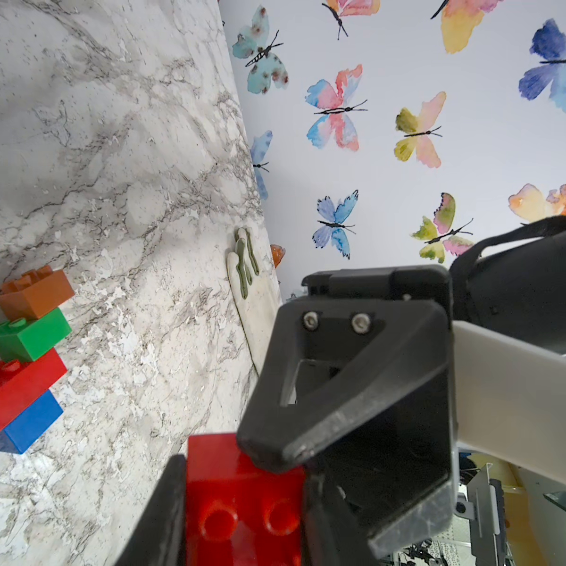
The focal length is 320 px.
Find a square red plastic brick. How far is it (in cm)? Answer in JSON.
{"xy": [245, 502], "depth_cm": 7.3}
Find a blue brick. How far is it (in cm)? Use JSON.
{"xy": [25, 429], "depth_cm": 18.8}
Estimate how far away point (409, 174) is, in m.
0.654
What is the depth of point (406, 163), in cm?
65.0
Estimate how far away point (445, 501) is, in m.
0.106
